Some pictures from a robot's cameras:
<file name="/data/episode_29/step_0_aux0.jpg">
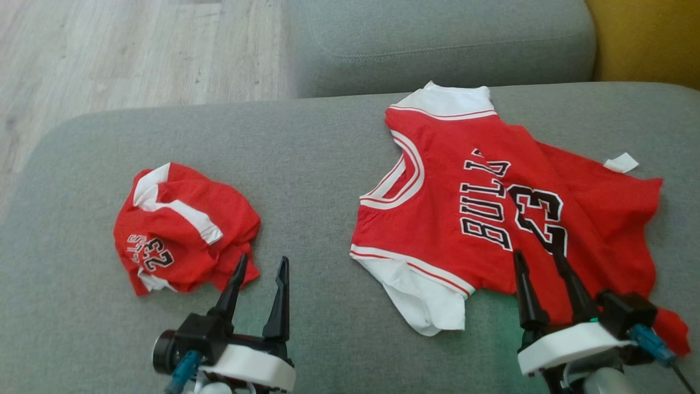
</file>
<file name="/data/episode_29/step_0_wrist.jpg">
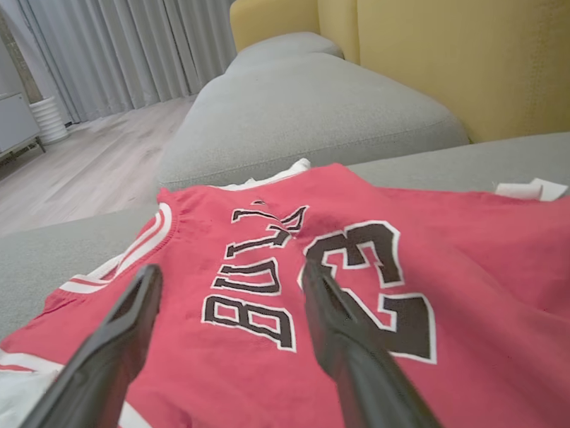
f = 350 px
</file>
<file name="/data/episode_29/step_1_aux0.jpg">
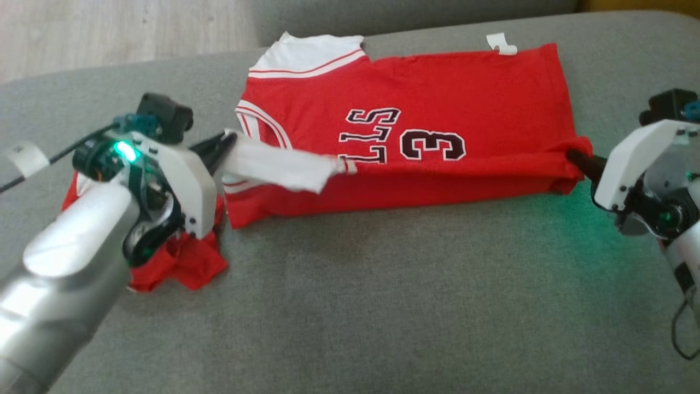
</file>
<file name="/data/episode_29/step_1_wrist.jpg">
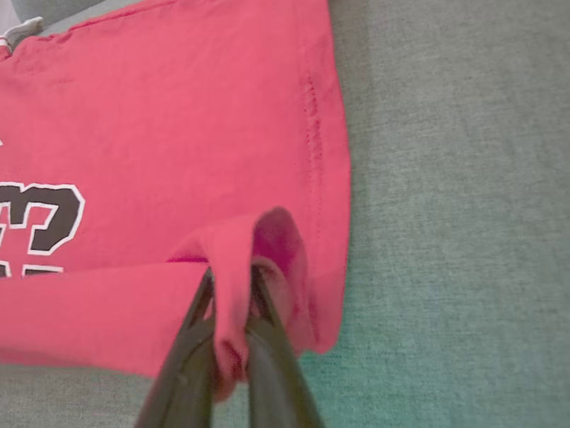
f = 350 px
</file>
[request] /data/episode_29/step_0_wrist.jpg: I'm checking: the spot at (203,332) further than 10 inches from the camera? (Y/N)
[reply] N
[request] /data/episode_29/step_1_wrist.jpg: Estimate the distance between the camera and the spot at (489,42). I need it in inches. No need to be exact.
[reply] Approximately 7 inches.
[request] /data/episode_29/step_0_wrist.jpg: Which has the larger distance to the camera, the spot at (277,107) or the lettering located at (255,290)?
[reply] The farther one is the spot at (277,107).
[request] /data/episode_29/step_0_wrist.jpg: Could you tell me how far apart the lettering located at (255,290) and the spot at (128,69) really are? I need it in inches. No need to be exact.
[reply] It's about 150 inches.
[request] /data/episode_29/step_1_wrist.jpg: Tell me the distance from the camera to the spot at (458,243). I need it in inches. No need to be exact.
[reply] Roughly 6 inches from the viewpoint.
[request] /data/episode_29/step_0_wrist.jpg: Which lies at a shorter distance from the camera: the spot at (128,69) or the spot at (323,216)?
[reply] Should be the spot at (323,216).
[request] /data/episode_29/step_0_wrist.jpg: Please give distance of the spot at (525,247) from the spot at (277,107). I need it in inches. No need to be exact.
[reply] Roughly 26 inches.
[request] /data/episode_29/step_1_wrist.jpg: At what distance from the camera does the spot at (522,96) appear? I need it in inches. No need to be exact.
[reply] Roughly 7 inches.
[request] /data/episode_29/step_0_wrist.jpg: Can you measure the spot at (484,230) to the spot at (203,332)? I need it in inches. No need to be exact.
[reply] ~7 inches
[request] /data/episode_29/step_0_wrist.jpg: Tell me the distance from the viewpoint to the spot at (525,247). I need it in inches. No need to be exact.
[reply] The depth is 8 inches.
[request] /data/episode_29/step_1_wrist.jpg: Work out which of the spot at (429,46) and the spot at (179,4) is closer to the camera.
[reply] That would be the spot at (429,46).
